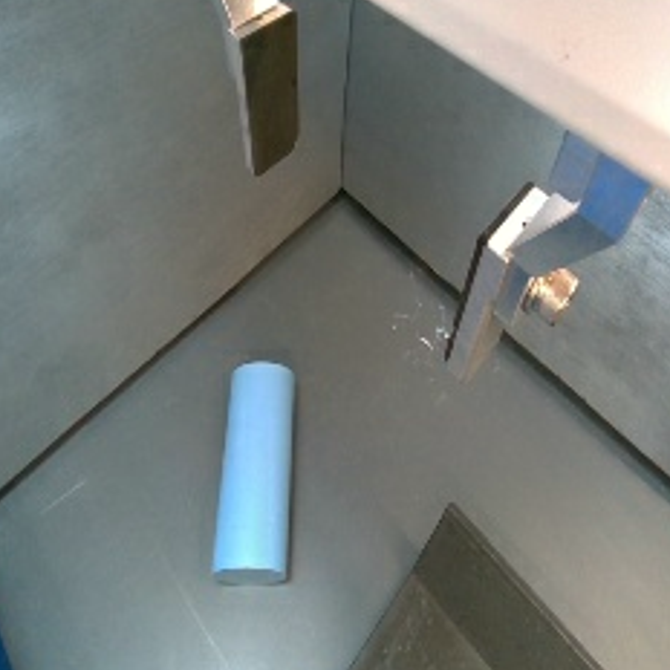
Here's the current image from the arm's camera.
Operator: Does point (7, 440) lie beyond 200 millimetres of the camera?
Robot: yes
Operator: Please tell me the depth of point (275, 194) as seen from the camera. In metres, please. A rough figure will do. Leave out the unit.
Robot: 0.37
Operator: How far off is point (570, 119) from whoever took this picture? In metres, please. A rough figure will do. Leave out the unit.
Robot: 0.07
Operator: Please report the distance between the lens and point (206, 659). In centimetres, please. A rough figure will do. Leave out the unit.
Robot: 25
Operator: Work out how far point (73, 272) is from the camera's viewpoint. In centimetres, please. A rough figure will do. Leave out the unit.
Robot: 30
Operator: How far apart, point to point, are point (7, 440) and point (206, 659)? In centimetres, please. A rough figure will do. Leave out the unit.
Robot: 17
